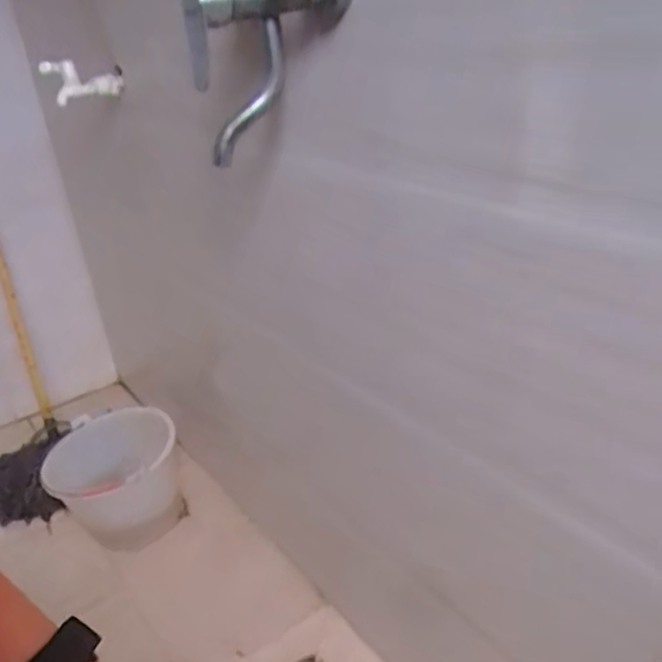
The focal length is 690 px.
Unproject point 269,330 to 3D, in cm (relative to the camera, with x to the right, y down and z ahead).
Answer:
(-9.5, -0.1, 104.6)

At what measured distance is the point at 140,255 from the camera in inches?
67.98

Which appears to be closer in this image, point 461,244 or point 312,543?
point 461,244

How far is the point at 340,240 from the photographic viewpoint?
31.94 inches

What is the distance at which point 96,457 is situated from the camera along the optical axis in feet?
4.83

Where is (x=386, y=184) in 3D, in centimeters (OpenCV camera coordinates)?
(5.6, -14.8, 69.9)

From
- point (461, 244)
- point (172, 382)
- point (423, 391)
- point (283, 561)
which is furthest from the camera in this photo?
point (172, 382)

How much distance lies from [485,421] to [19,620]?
0.52 metres

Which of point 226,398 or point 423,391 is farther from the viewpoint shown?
point 226,398

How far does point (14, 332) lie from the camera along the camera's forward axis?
70.56 inches

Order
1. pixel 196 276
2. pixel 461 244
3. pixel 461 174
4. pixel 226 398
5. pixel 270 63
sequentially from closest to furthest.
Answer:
pixel 461 174 < pixel 461 244 < pixel 270 63 < pixel 196 276 < pixel 226 398

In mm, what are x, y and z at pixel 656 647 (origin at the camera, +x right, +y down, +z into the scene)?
(305, 297, 646)

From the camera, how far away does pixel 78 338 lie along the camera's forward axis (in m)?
2.04

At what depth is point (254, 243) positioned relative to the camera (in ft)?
3.36

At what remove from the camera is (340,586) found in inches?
54.96

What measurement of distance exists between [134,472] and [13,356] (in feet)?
1.96

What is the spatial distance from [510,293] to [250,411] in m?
0.94

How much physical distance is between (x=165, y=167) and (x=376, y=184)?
2.808ft

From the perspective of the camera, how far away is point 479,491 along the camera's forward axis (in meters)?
0.81

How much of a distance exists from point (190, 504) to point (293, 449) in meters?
0.42

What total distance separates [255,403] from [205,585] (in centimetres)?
39.3

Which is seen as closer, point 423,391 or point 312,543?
point 423,391

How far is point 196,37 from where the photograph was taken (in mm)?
689
